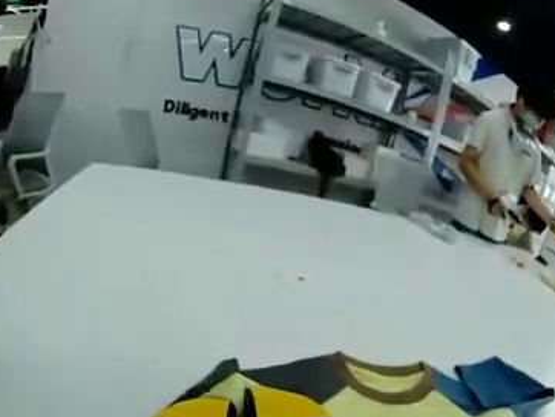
Question: Compute the depth of the spot at (36, 367) in camera coordinates. Give it in metres. Leave out the unit.
Answer: 0.20

Question: How far does the camera sit from the spot at (6, 285)? Give it in metres. Leave out the unit.
Answer: 0.28

Question: distance from the spot at (6, 285) to the spot at (276, 115)? Give it in metres. Leave out the unit.
Answer: 2.55

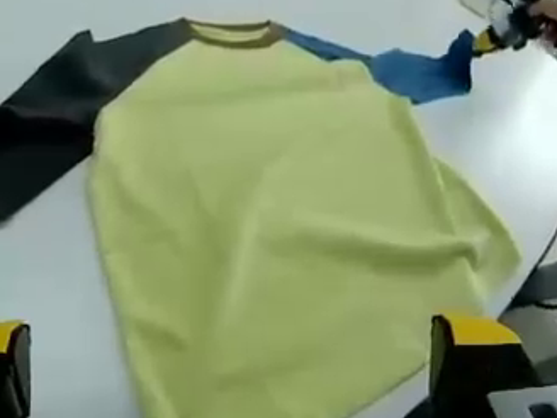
Question: Compute the depth of the spot at (175, 19) in camera coordinates. Give it in metres. Leave out the unit.
Answer: 0.40

Question: How far does the camera sit from the spot at (520, 192)? Give it in metres. Leave out the unit.
Answer: 0.39

Question: distance from the spot at (143, 376) to the spot at (11, 260)? Give it in metres. Leave out the unit.
Answer: 0.11

